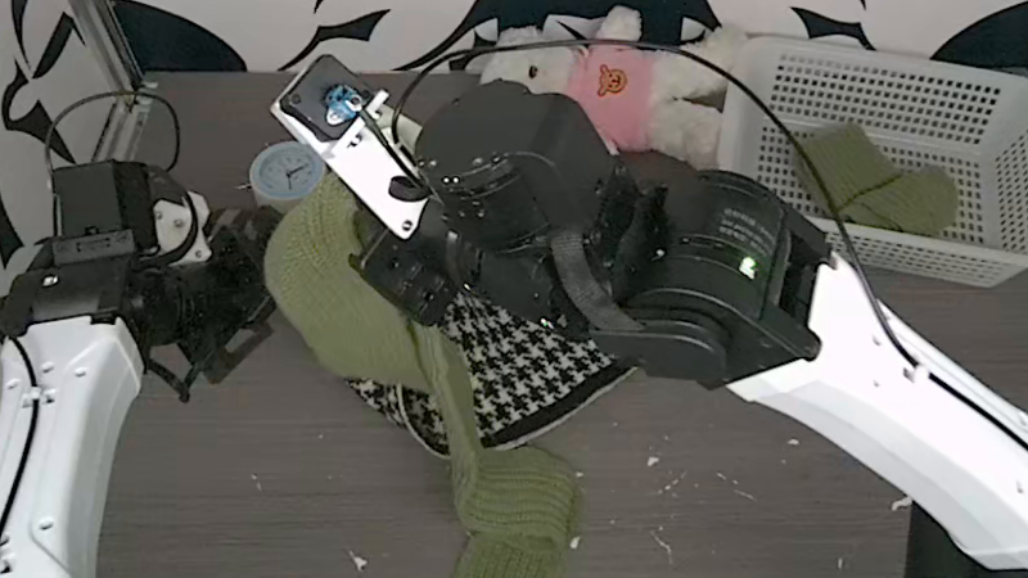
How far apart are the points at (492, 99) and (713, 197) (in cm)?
10.1
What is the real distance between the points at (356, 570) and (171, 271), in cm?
33.9
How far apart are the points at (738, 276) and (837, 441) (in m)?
0.116
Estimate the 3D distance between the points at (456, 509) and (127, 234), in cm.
33.5
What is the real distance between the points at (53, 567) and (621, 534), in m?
0.546
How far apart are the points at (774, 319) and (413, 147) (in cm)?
16.2
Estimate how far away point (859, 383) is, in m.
0.407
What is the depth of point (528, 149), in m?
0.375
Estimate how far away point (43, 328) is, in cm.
54.3
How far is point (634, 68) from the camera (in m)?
1.105
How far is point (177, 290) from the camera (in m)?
0.678
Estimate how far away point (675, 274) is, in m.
0.391
